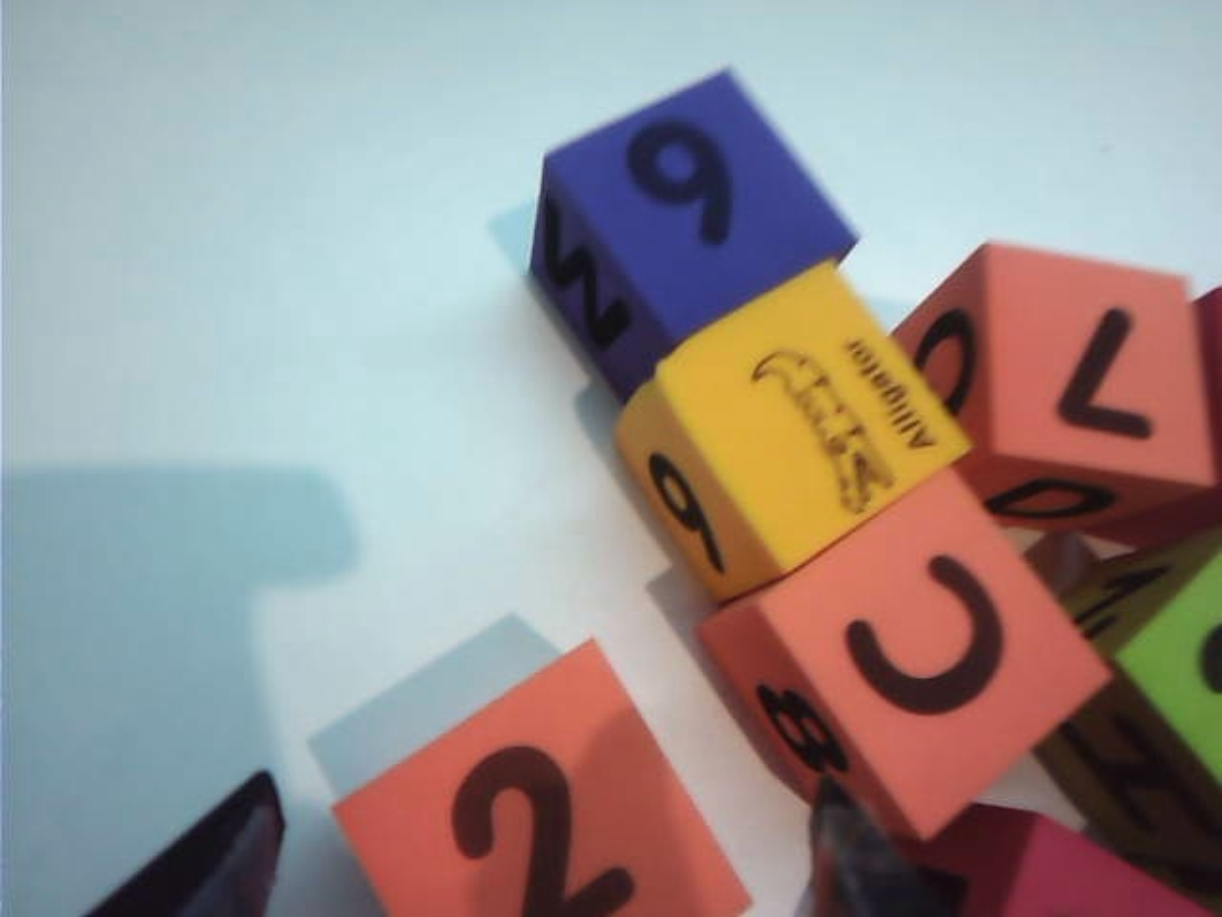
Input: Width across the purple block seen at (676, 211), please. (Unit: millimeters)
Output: 66 millimeters
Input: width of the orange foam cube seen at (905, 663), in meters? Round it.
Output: 0.07 meters
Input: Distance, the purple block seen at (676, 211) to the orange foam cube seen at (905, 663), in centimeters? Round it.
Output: 10 centimeters
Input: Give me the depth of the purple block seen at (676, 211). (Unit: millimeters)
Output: 183 millimeters
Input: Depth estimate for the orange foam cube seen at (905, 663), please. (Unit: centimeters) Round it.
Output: 16 centimeters
